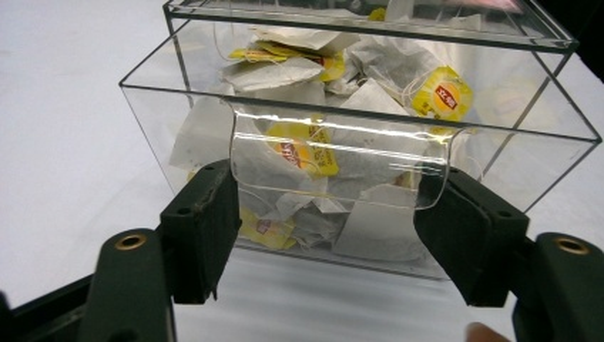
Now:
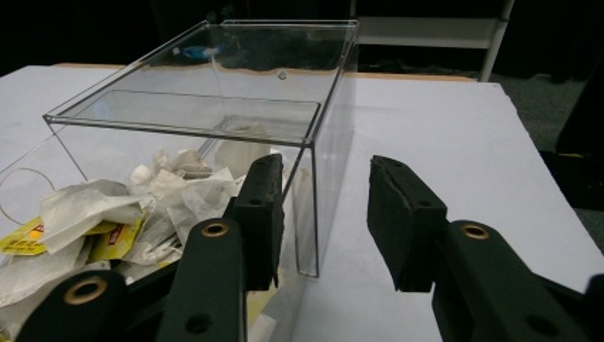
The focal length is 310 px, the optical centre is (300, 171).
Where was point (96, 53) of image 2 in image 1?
out of view
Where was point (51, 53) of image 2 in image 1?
out of view
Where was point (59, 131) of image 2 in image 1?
[180, 31]
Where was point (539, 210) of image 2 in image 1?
out of view
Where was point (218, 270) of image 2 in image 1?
on the gripper
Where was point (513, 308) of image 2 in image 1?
on the gripper
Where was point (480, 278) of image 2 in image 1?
on the gripper
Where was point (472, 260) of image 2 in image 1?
on the gripper
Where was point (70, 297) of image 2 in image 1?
on the gripper
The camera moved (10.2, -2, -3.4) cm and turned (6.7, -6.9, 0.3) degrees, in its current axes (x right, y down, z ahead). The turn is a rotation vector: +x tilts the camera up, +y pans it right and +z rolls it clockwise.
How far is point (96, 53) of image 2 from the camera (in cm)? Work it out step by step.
Match in image 1: out of view, so can't triangulate
Depth ≈ 117.7 cm
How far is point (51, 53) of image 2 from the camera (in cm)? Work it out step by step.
Match in image 1: out of view, so can't triangulate
Depth ≈ 105.7 cm
